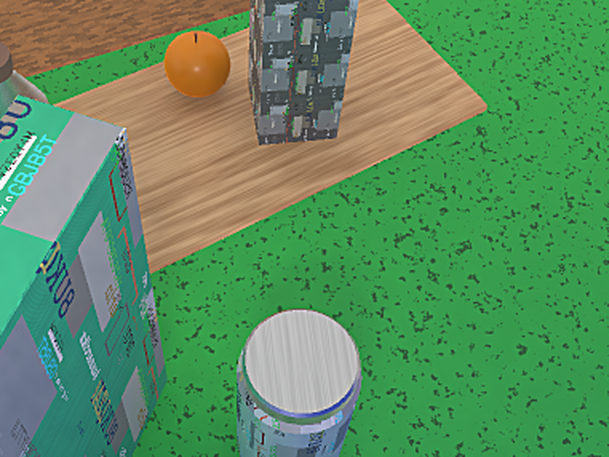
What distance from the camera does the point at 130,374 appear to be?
1.738 ft

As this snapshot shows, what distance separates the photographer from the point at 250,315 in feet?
2.204

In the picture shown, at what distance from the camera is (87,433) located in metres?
0.480

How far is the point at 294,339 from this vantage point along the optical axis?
1.666ft

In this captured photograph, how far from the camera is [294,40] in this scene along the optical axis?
665 mm

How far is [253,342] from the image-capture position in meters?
0.505

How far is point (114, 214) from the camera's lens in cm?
41.1

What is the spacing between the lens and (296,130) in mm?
758

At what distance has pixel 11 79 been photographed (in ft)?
1.880
